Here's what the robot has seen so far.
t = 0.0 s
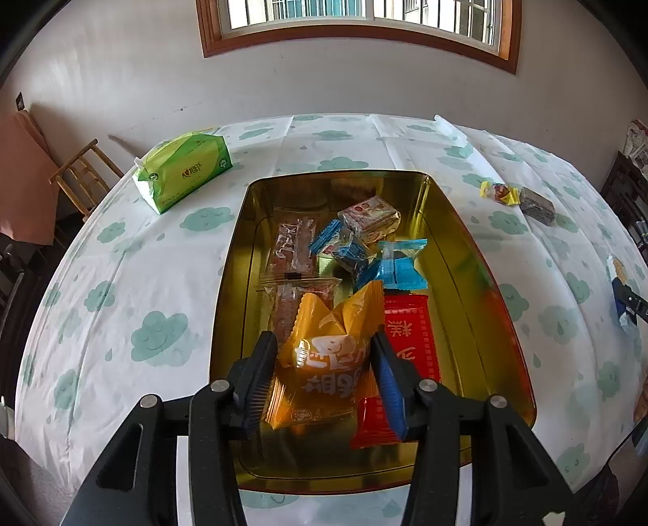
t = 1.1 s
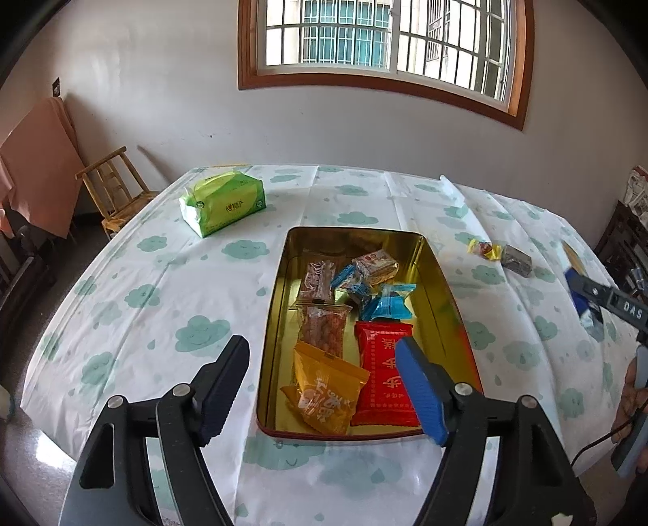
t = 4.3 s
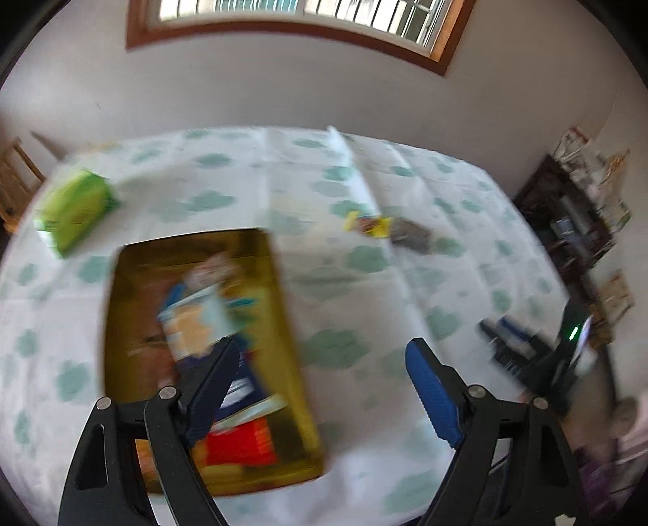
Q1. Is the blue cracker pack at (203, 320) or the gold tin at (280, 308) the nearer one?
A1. blue cracker pack

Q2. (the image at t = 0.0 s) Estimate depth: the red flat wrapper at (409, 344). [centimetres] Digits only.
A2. 15

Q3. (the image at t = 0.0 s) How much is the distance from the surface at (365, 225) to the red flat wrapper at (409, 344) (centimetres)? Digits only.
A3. 11

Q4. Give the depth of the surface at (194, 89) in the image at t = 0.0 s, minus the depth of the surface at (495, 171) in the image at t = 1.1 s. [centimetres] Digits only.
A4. -24

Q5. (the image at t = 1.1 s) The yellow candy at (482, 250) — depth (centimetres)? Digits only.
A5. 35

